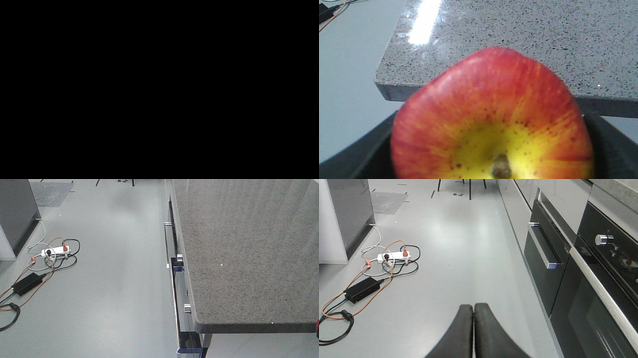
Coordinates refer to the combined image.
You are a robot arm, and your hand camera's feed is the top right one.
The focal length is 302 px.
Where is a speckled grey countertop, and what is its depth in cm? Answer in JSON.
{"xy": [560, 1], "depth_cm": 42.2}
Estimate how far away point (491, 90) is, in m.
0.093
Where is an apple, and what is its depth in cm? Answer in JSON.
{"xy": [493, 135], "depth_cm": 9.3}
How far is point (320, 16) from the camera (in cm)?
164.1
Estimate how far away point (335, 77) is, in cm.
142.7
